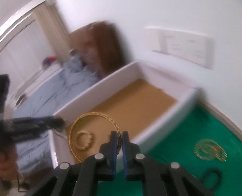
Can you measure the green cloth at [185, 160] to the surface at [123, 89] (centimetres)? Leave out the unit.

40.8

Check the photo: how much farther is the surface at [160, 39] than the green cloth at [185, 160] (centimetres)? Leave out the unit.

9.3

Guess how far the surface at [114, 139] is from the lens. (Unit: centimetres) Leave out the unit.

10.6

Compare the depth of the surface at [123, 89] and the surface at [113, 159]; which is closer to the camera?

surface at [113, 159]

What's the depth to the surface at [159, 131] (centimetres)? Leave out the unit.

26.9

Compute the norm of the vector from the surface at [159, 131] to the surface at [160, 39]. (Unit: centimetres) Leave out the unit.

30.5

The surface at [76, 105] closer than the surface at [91, 64]? Reply YES or NO.

YES

Can you measure the surface at [91, 64] to the surface at [76, 105] (centimetres)? Leave out the unit.

62.3

